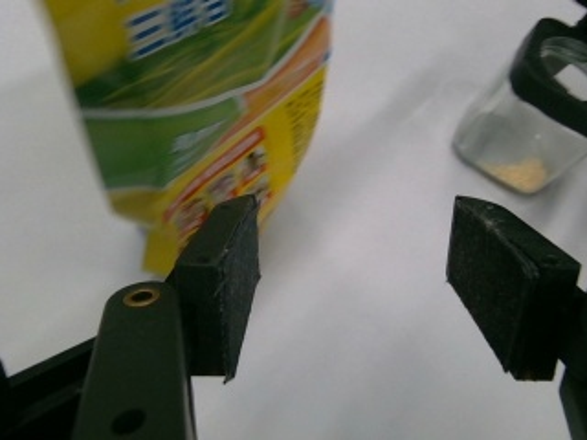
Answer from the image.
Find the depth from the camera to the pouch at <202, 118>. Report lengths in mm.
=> 127 millimetres.
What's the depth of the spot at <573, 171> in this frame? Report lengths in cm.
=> 30.7 centimetres.
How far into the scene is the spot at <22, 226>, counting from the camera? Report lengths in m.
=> 0.206 metres.
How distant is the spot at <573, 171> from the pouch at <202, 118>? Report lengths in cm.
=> 31.1 centimetres.
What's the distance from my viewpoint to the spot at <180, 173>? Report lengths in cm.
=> 13.3 centimetres.
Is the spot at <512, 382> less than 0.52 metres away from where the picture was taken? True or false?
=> True.
